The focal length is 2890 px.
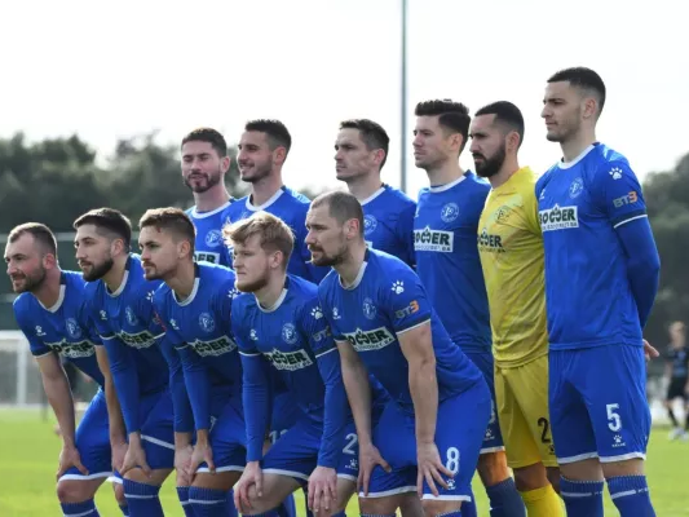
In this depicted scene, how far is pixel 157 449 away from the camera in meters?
19.0

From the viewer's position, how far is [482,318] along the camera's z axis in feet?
60.5

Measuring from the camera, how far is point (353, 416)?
53.9 ft

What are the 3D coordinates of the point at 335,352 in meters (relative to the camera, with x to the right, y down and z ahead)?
(-0.05, 0.53, 16.44)

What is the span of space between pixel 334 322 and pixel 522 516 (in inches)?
115

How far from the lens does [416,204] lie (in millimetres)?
19032

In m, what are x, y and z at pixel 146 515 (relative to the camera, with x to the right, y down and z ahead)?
(-1.28, 1.66, 18.73)

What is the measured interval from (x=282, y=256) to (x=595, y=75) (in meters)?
2.09

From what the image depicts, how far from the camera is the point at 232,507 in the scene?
18.3m

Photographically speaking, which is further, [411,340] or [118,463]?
[118,463]

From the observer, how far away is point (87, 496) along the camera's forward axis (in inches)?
760

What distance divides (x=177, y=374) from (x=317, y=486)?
2.63m

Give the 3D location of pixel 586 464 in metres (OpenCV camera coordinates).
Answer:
(1.40, 1.20, 16.78)

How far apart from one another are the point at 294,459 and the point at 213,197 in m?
3.99

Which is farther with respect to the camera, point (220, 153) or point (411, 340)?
point (220, 153)

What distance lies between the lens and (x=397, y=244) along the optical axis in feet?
62.4

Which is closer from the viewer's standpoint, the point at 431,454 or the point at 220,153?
the point at 431,454

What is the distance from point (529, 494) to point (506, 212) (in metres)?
1.91

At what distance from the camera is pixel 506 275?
17.7 metres

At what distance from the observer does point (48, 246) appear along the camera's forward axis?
1945 cm

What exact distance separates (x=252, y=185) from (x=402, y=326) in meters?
4.66
